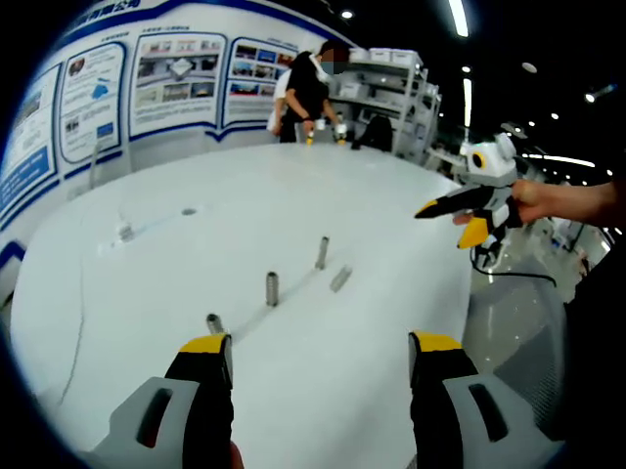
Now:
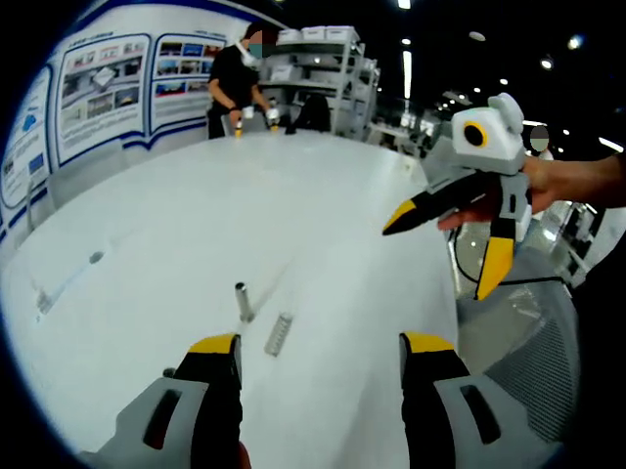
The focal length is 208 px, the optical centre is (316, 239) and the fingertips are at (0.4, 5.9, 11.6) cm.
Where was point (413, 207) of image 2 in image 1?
[435, 203]
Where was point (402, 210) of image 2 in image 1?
[428, 205]
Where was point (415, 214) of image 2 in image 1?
[436, 208]
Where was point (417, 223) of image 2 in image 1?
[436, 214]
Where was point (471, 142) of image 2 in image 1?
[477, 165]
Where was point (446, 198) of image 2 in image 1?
[458, 202]
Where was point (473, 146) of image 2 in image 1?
[478, 168]
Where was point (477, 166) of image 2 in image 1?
[481, 182]
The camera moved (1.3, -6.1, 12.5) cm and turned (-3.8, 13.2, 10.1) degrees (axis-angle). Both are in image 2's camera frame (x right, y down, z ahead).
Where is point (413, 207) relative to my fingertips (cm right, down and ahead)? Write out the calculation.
In image 1: (435, 203)
Lens distortion: too large to triangulate
Estimated depth ~ 20.2 cm
Right of the camera ~ 10.2 cm
Down from the camera ~ -3.4 cm
From the fingertips = (right, down, depth) - fingertips = (10.2, -3.4, 20.2) - (0.4, 5.9, 11.6) = (9.8, -9.3, 8.6) cm
Is that point where the fingertips would close? no
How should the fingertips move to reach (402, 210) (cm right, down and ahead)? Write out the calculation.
In image 1: (428, 205)
Lens distortion: too large to triangulate
Estimated depth ~ 20.9 cm
Right of the camera ~ 9.2 cm
Down from the camera ~ -3.1 cm
From the fingertips = (right, down, depth) - fingertips = (9.2, -3.1, 20.9) - (0.4, 5.9, 11.6) = (8.8, -9.0, 9.3) cm
Is that point where the fingertips would close? no
